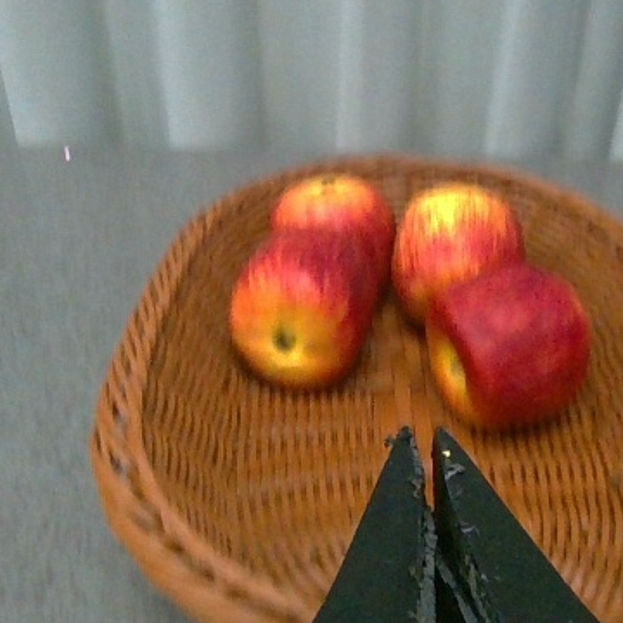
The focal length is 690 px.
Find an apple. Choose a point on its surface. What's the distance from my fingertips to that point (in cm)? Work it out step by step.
Where the fingertips would meet: at (408, 439), depth ≈ 10.2 cm
Apple: at (507, 331), depth ≈ 27.6 cm
Ahead = object depth - fingertip depth = 27.6 - 10.2 = 17.4 cm
Right of the fingertips ≈ 5.5 cm
Down from the fingertips ≈ -0.6 cm
Straight-line distance = sqrt(ahead^2 + right^2 + down^2) = sqrt(17.4^2 + 5.5^2 + (-0.6)^2) = 18.3 cm
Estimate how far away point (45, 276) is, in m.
0.444
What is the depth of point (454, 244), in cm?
33.3
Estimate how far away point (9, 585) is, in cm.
25.1
